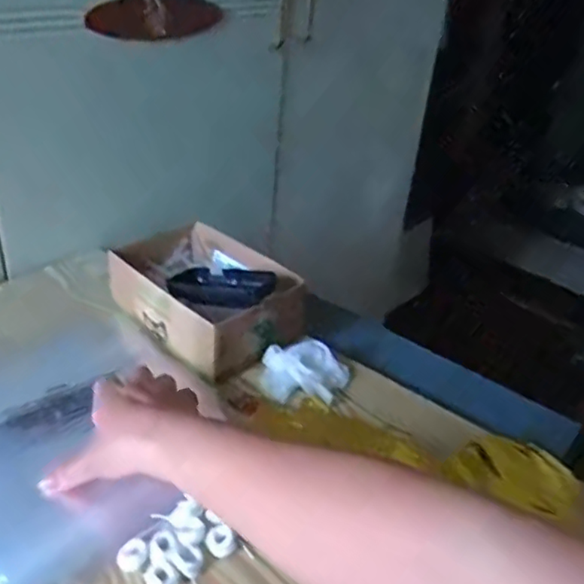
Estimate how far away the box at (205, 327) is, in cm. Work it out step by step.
Opposite edges: (142, 240), (285, 344)
Physical span ≈ 19.0 cm
Span in the image = √((285 - 142)² + (344 - 240)²) = 177 px
Focal length ≈ 600 px
Depth = focal length × physical span / span in the image = 600 × 19.0 / 177 = 64.4 cm
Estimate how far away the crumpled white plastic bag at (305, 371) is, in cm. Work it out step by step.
Opposite edges: (260, 377), (350, 377)
Physical span ≈ 8.8 cm
Span in the image = 350 - 260 = 90 px
Depth = focal length × physical span / span in the image = 600 × 8.8 / 90 = 58.7 cm
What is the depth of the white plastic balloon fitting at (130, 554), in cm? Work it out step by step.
Opposite edges: (133, 537), (133, 572)
Physical span ≈ 2.4 cm
Span in the image = 572 - 537 = 35 px
Depth = focal length × physical span / span in the image = 600 × 2.4 / 35 = 41.1 cm
